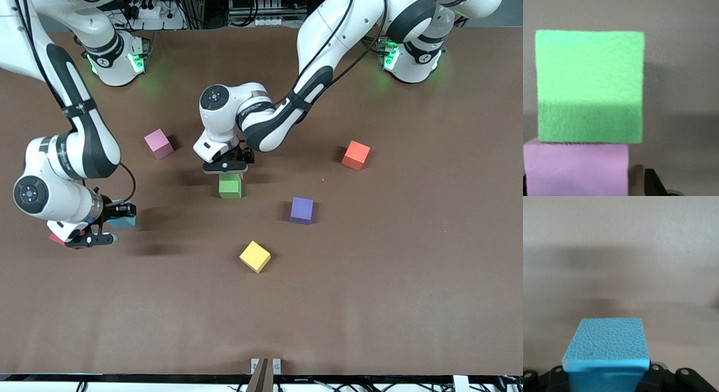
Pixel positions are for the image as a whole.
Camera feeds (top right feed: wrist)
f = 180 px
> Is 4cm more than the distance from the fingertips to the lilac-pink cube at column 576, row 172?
Nope
